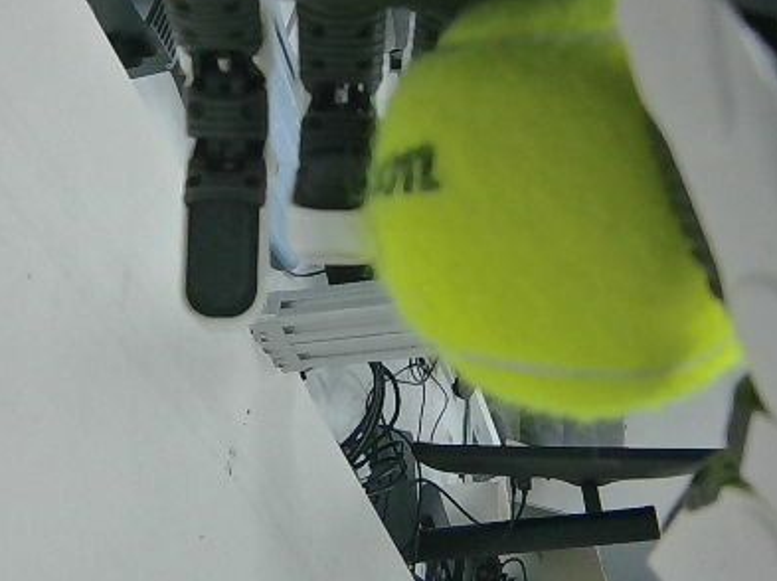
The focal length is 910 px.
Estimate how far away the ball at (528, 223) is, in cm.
11.0
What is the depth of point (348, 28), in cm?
16.8
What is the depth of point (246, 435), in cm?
62.8
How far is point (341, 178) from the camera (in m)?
0.182
